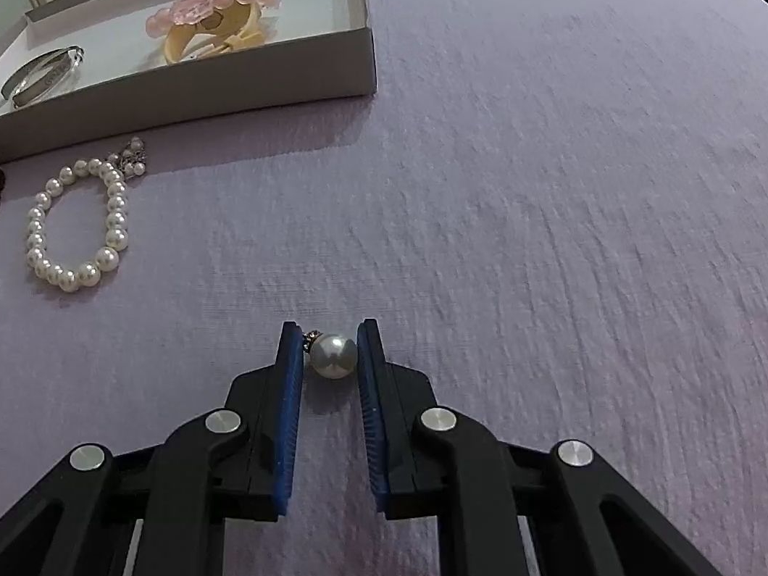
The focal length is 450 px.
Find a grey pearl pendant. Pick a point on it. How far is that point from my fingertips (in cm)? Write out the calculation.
Where the fingertips would meet: pixel (334, 345), depth ≈ 12.9 cm
Grey pearl pendant: pixel (333, 356), depth ≈ 12.2 cm
Ahead = object depth − fingertip depth = 12.2 − 12.9 = -0.7 cm
Right of the fingertips ≈ 0.0 cm
Down from the fingertips ≈ 0.1 cm
Straight-line distance = √(ahead² + right² + down²) = √((-0.7)² + 0.0² + 0.1²) = 0.7 cm
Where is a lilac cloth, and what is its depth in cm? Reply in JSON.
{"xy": [549, 188], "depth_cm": 15.6}
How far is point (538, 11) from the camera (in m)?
0.24
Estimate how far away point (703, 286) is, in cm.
11.9
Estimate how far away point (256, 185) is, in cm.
17.8
